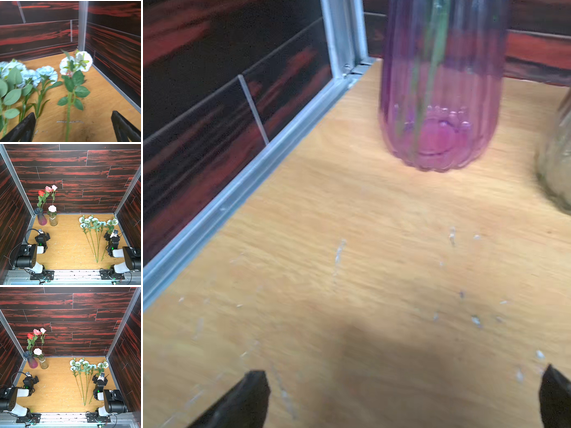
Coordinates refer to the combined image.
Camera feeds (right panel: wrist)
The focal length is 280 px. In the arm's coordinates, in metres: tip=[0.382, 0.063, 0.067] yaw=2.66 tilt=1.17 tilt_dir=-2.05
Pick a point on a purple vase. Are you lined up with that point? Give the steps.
Purple vase: at (440, 103)
Going straight down, the gripper lands at: (397, 413)
Gap right in the picture ~ 0.033 m
Gap up in the picture ~ 0.179 m
Picture right, in the arm's axes = (cos(yaw), sin(yaw)) = (cos(2.66), sin(2.66)) = (-0.886, 0.463)
Picture up, in the arm's axes = (-sin(yaw), cos(yaw)) = (-0.463, -0.886)
Move = gap right * picture right + gap up * picture up = 0.033 * (-0.886, 0.463) + 0.179 * (-0.463, -0.886) = (-0.112, -0.143) m
Target = tip + move = (0.382, 0.063) + (-0.112, -0.143) = (0.270, -0.080) m
Distance to move = sqrt((-0.112)**2 + (-0.143)**2) = 0.182 m
Lined up (within 0.02 m)? 0.182 >= 0.02, so no
